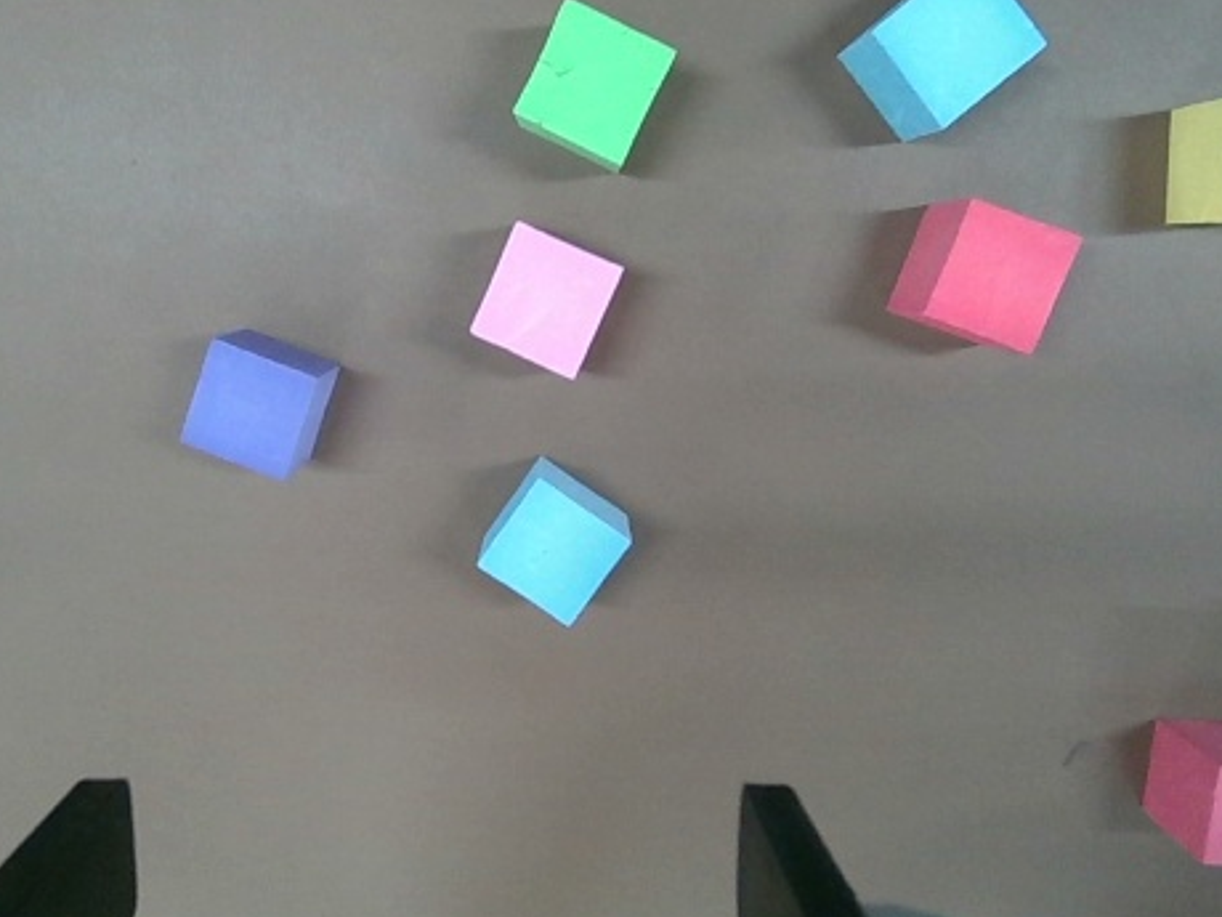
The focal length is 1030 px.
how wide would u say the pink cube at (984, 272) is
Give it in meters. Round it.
0.07 m.
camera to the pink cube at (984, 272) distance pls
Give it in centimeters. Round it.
51 cm.
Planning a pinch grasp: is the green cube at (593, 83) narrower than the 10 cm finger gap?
Yes.
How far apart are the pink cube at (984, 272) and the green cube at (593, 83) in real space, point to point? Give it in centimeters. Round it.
21 cm.
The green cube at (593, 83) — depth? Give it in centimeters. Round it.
50 cm.
